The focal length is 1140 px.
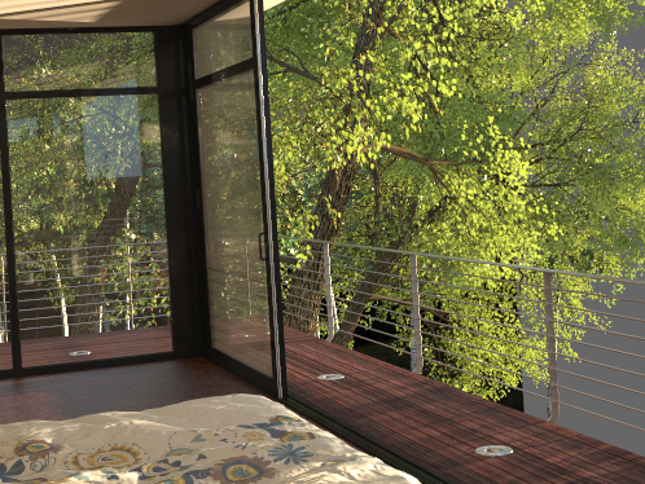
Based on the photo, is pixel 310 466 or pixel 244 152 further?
pixel 244 152

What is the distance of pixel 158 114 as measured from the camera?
27.7 feet

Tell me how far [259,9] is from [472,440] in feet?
9.32

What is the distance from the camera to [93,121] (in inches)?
326

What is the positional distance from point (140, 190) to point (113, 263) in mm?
567

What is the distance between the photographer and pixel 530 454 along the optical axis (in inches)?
208

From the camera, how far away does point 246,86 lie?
6985 millimetres

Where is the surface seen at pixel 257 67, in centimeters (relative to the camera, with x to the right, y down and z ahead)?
(-39, -103, 673)

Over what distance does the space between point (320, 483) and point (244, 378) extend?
189 inches

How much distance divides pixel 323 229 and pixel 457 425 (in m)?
6.28

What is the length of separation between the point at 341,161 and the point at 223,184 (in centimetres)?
273

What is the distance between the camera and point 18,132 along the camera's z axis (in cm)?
810

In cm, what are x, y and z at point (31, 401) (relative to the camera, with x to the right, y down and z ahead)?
(-183, 100, 724)

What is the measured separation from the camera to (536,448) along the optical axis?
5400mm

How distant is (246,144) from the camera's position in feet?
23.2

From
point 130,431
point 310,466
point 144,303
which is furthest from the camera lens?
point 144,303

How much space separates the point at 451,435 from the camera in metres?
5.74

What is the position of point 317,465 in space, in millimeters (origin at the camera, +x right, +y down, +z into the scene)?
(-15, 589, 3087)

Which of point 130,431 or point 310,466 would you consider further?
point 130,431

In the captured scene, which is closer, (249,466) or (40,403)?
(249,466)

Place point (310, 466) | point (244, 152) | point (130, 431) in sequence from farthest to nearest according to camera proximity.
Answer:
point (244, 152) → point (130, 431) → point (310, 466)

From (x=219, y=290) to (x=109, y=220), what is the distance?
103cm

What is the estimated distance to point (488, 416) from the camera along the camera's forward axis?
6111 mm
